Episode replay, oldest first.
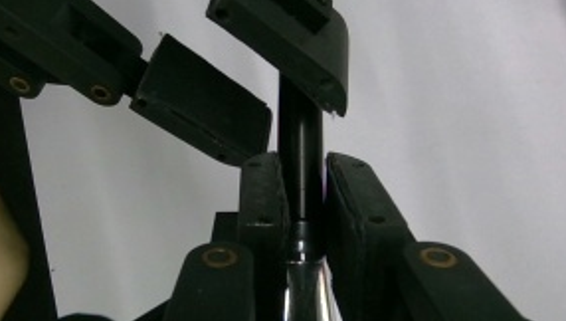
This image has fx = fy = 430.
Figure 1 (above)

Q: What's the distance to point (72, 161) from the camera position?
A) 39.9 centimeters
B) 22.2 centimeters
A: B
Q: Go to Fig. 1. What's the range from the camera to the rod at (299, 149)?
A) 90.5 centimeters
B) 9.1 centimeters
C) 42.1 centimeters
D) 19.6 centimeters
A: B
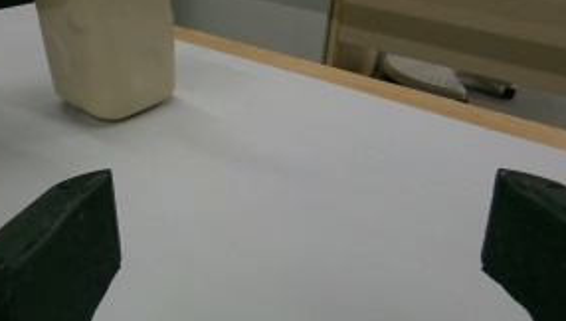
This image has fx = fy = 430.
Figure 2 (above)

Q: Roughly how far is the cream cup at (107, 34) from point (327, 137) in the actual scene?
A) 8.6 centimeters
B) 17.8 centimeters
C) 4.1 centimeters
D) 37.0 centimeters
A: B
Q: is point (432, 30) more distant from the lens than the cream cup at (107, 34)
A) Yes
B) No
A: A
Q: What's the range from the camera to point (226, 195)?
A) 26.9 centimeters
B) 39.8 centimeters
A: A
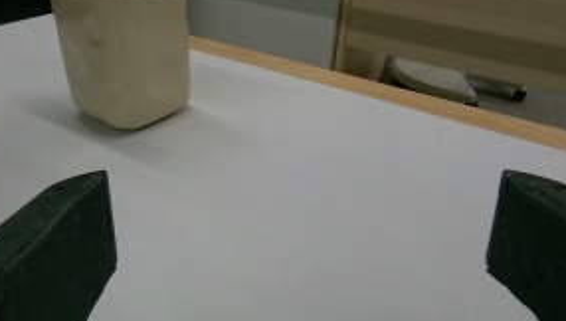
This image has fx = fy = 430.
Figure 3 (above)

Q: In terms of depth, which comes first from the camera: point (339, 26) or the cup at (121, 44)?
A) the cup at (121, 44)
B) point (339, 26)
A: A
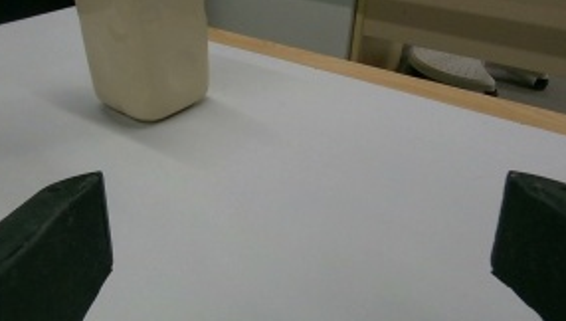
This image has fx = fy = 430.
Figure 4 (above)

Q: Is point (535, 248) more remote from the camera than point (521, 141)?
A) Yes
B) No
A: B
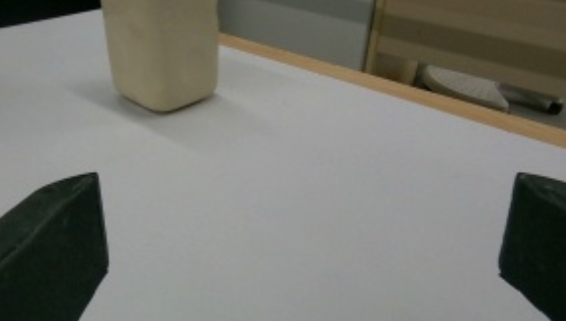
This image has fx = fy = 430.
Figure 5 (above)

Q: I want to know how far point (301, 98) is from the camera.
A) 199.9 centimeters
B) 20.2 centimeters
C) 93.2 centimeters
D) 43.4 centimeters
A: D
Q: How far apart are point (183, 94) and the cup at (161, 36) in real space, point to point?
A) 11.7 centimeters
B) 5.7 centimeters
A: B
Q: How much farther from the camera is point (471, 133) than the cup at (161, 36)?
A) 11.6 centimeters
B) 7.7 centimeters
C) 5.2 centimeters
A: C
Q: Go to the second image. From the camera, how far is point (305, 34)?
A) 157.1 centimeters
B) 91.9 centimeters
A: A
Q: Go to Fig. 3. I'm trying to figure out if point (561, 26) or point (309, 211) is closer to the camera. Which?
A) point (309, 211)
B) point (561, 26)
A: A
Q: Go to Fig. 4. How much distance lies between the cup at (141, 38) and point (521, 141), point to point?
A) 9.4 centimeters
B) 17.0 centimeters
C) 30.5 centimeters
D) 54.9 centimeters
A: C
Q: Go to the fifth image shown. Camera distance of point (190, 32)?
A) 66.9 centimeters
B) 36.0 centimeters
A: B
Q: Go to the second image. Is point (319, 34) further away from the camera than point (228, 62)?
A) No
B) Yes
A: B
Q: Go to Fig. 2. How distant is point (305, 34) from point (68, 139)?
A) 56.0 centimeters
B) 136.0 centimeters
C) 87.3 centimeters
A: B
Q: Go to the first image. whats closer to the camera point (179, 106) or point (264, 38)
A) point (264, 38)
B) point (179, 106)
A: A
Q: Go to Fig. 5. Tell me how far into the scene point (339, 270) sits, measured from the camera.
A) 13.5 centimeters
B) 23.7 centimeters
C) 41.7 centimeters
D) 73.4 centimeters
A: B
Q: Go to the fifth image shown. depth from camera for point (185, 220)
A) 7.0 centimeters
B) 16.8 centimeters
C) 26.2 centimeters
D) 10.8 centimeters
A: C
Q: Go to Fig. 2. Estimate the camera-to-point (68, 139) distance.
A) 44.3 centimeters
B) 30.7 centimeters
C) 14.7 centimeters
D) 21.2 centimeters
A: B
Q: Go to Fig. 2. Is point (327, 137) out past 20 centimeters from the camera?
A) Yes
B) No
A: A
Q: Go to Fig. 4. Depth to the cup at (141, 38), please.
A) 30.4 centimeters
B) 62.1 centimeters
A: A
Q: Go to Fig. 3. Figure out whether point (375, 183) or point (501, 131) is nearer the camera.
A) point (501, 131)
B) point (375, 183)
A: B
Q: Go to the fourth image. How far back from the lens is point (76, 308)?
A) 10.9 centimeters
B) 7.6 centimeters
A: B
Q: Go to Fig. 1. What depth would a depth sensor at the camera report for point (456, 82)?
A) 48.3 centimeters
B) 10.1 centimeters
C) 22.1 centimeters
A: C
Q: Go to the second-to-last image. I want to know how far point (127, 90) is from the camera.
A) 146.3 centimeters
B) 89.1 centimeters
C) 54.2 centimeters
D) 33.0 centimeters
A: D
